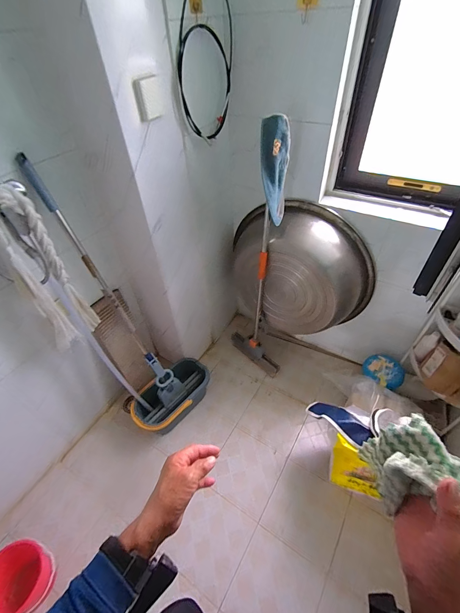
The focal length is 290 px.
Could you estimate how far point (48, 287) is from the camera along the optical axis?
1017mm

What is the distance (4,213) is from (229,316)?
1442 millimetres

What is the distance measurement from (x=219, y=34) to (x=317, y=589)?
2111 millimetres

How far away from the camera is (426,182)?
1196 mm

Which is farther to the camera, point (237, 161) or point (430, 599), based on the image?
point (237, 161)

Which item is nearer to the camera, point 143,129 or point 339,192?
point 143,129

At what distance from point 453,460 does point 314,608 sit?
3.951 feet

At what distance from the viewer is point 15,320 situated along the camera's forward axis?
1.062m

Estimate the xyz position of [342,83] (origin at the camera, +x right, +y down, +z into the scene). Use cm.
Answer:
(40.3, -79.7, 103.9)

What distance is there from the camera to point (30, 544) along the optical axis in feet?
3.826

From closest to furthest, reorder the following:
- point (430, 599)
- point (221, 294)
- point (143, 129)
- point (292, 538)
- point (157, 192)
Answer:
point (430, 599) < point (143, 129) < point (157, 192) < point (292, 538) < point (221, 294)

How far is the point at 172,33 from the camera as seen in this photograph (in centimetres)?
89.5

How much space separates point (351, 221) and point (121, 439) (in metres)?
1.600

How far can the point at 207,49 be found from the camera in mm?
1000

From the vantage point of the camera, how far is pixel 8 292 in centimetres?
99.0

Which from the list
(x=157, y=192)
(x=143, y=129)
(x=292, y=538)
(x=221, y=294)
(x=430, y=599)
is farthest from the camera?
(x=221, y=294)

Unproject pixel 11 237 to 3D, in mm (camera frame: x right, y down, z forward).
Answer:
(-645, -204, 859)

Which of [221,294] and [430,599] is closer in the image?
[430,599]

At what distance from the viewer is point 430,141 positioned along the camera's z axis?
3.706ft

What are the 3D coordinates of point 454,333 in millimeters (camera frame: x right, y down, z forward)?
(922, 110, 1194)

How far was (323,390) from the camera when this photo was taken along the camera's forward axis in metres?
1.678

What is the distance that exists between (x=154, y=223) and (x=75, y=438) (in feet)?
4.092

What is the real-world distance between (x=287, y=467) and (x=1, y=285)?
4.714ft
